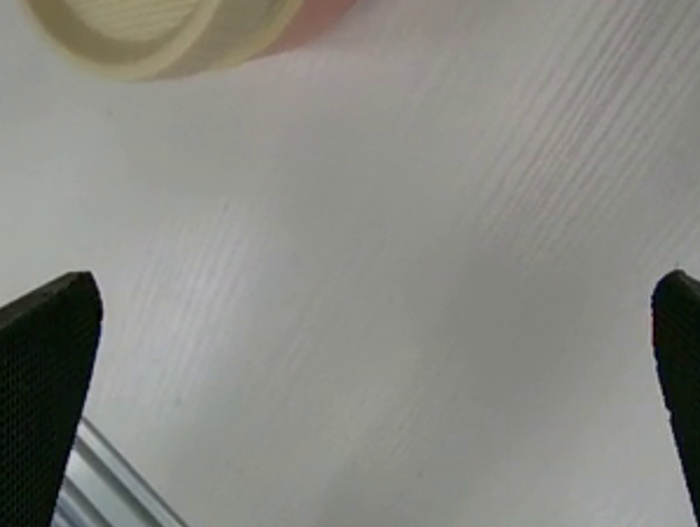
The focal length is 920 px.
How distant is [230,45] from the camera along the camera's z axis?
0.279 meters

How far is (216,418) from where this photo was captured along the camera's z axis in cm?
41.8

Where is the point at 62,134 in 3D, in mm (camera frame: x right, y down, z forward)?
(-131, -59, 419)

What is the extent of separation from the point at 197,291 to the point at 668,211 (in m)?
0.207

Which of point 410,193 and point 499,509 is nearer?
point 410,193

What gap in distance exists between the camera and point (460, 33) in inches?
11.48

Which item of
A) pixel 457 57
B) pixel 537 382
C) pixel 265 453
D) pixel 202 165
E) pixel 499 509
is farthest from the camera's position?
pixel 265 453

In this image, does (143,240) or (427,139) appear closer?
(427,139)

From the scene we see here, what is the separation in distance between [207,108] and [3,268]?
17.6 cm

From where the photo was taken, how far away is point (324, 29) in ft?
1.039

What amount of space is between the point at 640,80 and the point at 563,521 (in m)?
0.159

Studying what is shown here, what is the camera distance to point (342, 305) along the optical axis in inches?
14.02

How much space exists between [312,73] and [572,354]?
0.440 ft

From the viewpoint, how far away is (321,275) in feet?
1.172

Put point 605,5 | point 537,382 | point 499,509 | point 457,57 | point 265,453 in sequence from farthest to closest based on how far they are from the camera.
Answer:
point 265,453 > point 499,509 > point 537,382 > point 457,57 > point 605,5

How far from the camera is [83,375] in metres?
0.148

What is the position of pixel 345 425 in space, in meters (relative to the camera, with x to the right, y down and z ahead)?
(-0.002, 0.063, 0.375)

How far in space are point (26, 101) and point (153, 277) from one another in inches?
4.06

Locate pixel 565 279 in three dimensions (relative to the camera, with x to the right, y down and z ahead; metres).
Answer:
(0.070, 0.005, 0.299)

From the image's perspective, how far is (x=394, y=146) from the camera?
1.049 ft

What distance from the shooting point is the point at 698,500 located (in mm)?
132

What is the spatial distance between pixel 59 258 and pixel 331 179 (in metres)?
0.173
